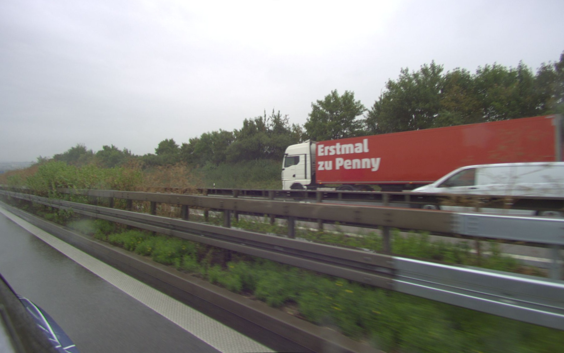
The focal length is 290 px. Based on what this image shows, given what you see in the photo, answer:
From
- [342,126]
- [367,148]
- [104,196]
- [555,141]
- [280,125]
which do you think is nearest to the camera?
[104,196]

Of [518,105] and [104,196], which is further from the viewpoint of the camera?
[518,105]

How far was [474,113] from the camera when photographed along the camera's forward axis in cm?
2594

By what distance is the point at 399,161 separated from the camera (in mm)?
14960

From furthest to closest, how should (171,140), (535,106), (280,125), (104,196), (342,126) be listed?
(171,140)
(280,125)
(342,126)
(535,106)
(104,196)

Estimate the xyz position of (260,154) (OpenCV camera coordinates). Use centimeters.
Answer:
(-256, -294, 4318)

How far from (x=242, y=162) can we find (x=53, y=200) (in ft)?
112

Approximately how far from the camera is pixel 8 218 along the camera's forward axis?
12.2m

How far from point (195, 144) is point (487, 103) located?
46459 mm

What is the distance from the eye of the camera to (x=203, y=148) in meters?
51.3

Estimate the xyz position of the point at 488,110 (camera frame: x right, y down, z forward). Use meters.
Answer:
(19.55, -5.90, 27.23)

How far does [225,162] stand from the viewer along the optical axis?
1925 inches

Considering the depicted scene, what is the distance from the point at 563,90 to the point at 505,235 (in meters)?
28.7

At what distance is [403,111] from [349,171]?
15.5m

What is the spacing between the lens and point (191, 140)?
58612 millimetres

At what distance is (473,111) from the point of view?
27049 mm

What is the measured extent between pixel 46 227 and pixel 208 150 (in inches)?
1681

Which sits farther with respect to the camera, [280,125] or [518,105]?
[280,125]

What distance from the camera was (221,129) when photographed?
51437 millimetres

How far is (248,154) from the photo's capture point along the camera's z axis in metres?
43.9

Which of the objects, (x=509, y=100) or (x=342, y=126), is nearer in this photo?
(x=509, y=100)

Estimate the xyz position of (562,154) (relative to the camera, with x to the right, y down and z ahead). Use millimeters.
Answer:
(10696, -759, 11007)

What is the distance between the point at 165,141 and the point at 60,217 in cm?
6455
